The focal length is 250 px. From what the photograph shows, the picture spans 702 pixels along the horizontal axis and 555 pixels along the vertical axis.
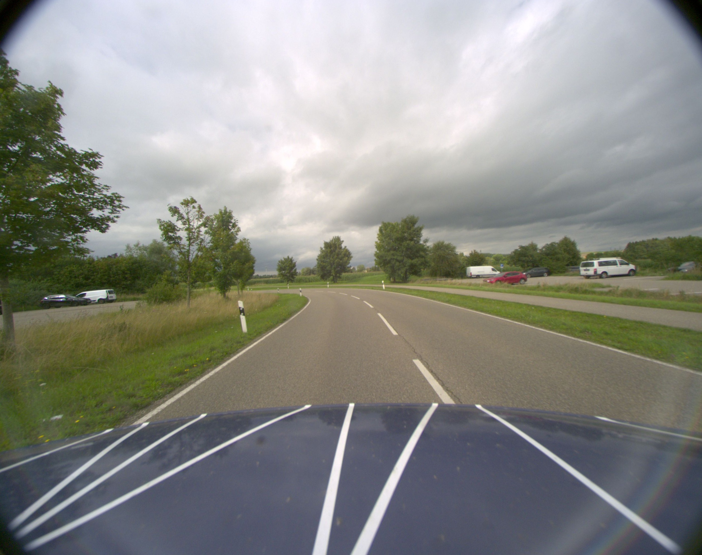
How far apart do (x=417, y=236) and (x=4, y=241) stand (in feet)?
132

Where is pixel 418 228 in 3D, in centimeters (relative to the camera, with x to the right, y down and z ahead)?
(1080, -851, 4033)

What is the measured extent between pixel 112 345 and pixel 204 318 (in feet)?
13.9

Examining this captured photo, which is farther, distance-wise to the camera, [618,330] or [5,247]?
[618,330]

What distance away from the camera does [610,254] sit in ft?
153

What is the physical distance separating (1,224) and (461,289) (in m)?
25.1

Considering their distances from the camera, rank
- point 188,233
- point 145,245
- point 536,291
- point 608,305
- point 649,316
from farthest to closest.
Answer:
point 145,245 → point 536,291 → point 188,233 → point 608,305 → point 649,316

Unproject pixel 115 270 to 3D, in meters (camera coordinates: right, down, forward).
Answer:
(-37.72, -1.62, 39.27)

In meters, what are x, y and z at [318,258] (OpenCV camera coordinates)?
(-7.83, -4.97, 57.69)

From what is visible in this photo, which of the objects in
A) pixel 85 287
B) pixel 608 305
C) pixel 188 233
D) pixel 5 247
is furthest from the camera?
pixel 85 287

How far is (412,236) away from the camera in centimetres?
3923

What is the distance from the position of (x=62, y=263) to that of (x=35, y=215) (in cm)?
145

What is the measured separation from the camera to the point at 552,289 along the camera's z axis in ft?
58.6

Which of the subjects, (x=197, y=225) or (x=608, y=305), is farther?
(x=197, y=225)

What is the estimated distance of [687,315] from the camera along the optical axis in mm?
8253

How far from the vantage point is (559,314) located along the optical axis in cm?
962

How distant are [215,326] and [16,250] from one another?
19.0 feet

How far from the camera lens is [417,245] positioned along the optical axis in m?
39.0

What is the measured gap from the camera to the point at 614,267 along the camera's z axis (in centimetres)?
2584

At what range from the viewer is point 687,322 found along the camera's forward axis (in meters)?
7.41

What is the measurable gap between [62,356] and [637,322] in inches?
633

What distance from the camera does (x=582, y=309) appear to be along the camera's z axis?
1033 cm

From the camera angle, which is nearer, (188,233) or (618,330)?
(618,330)
